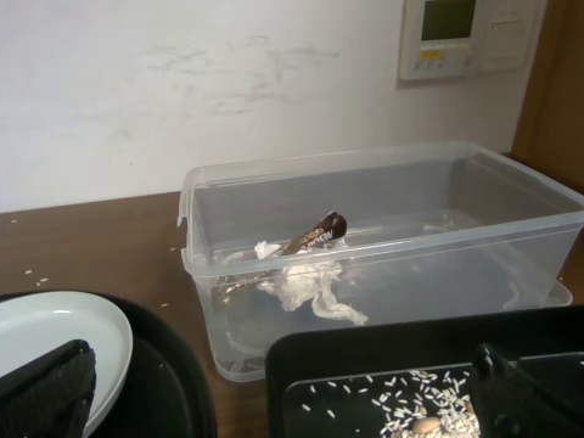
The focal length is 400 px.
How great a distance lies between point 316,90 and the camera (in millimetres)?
586

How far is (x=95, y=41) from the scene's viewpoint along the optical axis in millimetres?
496

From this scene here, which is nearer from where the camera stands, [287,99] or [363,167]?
[363,167]

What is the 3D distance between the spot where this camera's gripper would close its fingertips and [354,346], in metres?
0.211

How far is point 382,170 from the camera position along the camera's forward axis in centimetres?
46.3

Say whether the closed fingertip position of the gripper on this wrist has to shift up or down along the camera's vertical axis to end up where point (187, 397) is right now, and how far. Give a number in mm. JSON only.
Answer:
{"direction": "down", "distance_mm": 95}

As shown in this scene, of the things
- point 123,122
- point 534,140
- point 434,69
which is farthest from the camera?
point 534,140

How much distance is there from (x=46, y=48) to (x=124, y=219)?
238mm

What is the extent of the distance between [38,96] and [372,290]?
0.498 metres

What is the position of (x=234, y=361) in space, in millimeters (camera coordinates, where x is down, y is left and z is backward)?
(112, 45, -309)

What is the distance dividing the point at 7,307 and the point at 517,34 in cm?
74.7

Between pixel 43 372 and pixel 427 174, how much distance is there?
18.26 inches

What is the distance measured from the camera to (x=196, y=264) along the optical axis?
258 millimetres

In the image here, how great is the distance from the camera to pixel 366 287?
300mm

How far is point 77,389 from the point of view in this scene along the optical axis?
0.086 metres

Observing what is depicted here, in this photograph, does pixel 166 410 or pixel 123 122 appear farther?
pixel 123 122

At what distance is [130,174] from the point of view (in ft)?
1.923

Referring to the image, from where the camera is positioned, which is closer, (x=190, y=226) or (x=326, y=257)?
(x=326, y=257)

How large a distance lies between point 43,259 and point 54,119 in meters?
0.199

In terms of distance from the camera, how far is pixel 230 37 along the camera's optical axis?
52.7cm

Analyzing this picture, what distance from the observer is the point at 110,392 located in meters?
0.271

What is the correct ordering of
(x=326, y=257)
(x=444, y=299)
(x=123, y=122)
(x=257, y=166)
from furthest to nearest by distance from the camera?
(x=123, y=122) > (x=257, y=166) > (x=444, y=299) > (x=326, y=257)

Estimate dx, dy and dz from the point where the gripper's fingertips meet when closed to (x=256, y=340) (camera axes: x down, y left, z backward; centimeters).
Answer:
(6.2, 2.6, -22.0)

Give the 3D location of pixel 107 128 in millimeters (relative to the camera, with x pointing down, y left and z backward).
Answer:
(-128, 260, -548)

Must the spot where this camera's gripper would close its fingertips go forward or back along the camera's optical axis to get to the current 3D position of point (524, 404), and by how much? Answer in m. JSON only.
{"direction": "back", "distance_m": 0.020}

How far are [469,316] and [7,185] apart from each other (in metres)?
0.609

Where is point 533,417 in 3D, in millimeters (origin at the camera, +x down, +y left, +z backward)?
(36, -44, -73)
